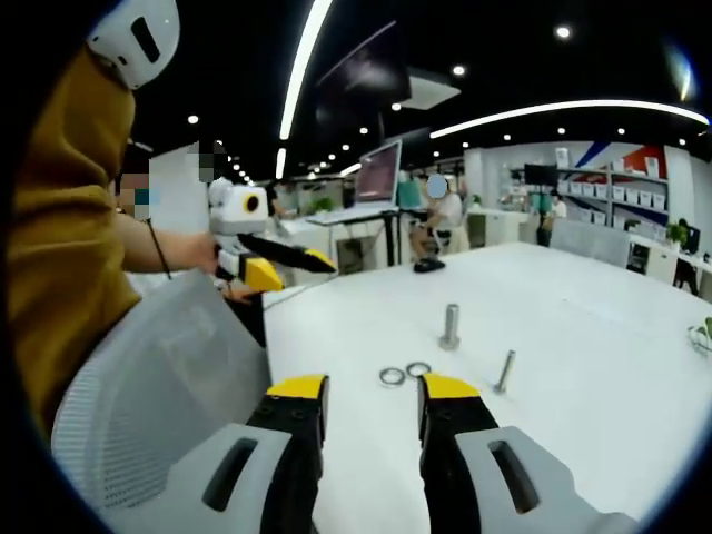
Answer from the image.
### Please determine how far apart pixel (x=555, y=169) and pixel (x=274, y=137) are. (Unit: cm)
501.0 centimetres

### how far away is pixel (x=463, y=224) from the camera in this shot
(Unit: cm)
220.8 centimetres

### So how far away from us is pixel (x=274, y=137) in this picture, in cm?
397.1 centimetres

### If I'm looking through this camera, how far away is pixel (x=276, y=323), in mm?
430 millimetres

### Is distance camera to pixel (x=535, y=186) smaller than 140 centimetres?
no

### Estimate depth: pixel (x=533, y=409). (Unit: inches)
7.0 inches

